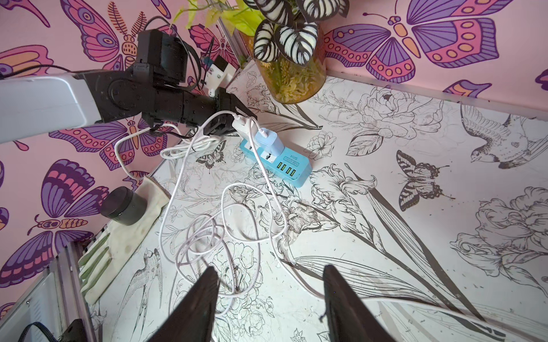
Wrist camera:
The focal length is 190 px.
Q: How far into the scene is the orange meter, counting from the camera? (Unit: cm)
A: Can't see any orange meter.
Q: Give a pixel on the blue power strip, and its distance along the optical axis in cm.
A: column 296, row 177, 33.7 centimeters
